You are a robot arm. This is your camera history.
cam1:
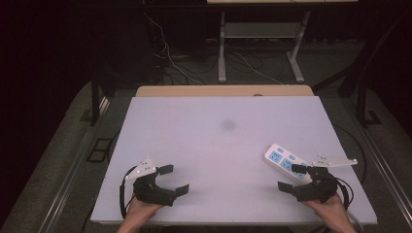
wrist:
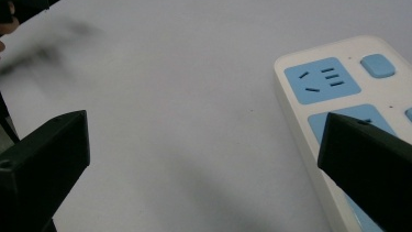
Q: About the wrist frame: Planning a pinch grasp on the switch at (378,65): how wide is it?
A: 0.017 m
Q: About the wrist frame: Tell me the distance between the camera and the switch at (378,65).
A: 0.141 m
